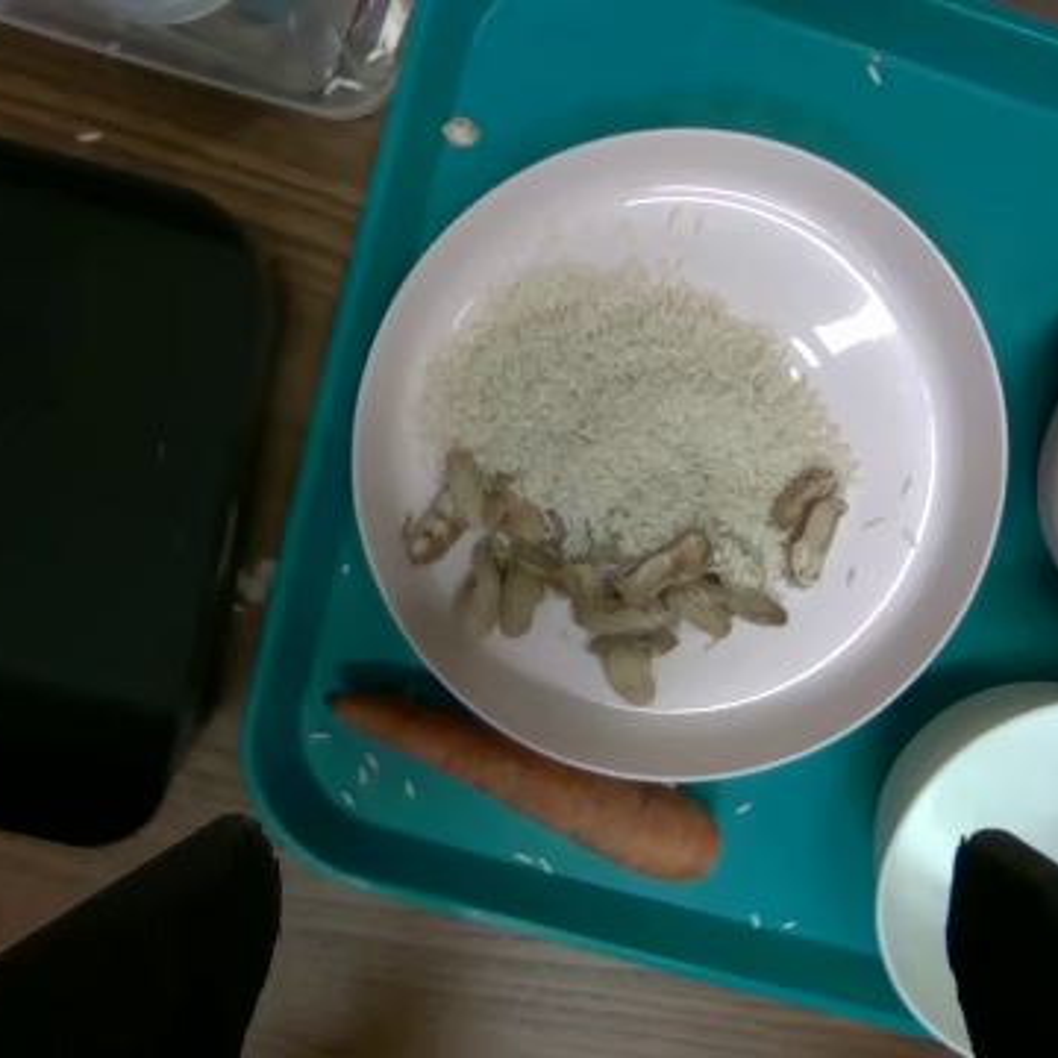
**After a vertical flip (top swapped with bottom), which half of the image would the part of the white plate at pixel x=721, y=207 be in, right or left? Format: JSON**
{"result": "right"}

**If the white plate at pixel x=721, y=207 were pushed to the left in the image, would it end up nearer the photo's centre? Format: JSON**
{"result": "yes"}

